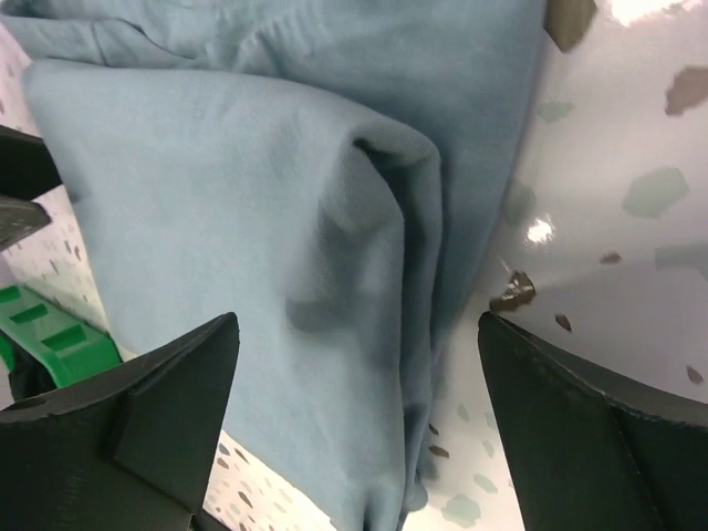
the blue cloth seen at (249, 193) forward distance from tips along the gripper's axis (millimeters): 42
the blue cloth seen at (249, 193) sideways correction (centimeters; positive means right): -4
